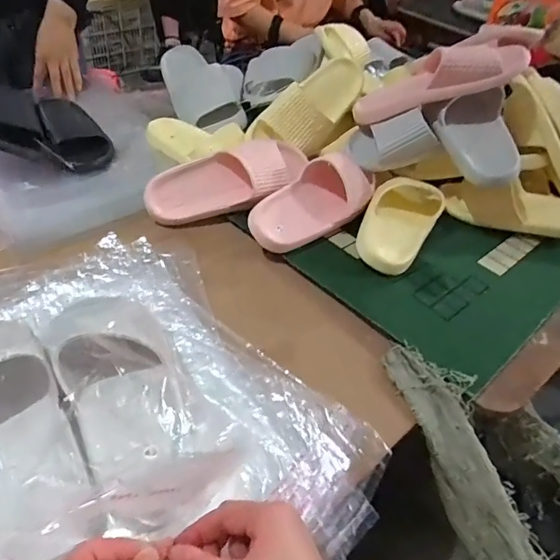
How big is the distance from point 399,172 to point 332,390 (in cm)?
49.6

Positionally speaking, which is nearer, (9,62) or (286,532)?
(286,532)

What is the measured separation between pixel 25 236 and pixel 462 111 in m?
0.730

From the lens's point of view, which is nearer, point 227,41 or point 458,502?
point 458,502

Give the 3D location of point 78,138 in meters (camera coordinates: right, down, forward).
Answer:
(-0.353, -0.249, 0.842)

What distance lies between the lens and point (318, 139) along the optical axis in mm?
820

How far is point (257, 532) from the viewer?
341 mm

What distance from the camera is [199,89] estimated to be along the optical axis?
3.182 ft

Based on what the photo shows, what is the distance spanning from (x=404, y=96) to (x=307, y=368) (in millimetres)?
478

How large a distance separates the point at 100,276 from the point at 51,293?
2.39 inches

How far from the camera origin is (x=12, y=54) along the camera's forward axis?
1000 millimetres

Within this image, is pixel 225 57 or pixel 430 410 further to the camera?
pixel 225 57

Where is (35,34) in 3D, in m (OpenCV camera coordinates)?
(-0.505, -0.508, 0.990)

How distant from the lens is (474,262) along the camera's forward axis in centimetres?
74.1

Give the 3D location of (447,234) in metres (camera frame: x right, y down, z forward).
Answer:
(0.268, -0.073, 0.770)

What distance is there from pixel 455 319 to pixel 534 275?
20.6cm

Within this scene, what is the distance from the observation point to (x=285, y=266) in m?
0.674

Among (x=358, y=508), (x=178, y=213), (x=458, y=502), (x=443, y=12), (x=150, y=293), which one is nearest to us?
(x=358, y=508)

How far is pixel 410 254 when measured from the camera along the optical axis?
2.326ft

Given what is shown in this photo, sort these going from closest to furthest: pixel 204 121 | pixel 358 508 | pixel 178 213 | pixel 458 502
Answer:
1. pixel 358 508
2. pixel 458 502
3. pixel 178 213
4. pixel 204 121

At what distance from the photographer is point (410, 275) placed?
70.9cm

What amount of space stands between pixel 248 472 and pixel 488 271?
48.7 centimetres

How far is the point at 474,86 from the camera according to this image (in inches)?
28.96
